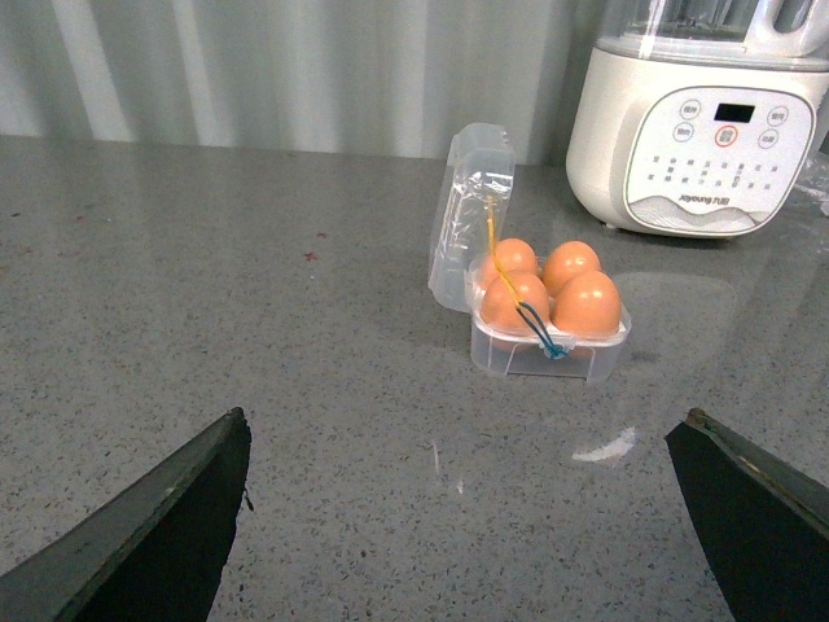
Prompt: What would you say the width of the egg near (588, 301) is? A rough figure will do. Don't use digits.
Response: four centimetres

Prompt: How far is the egg near (588, 301) from me, looking through this camera? A rough figure will do. Don't use digits.
Response: thirty-one centimetres

Prompt: Let me know the depth of the white kitchen appliance. A rough figure will do. Don't use digits.
Response: forty-four centimetres

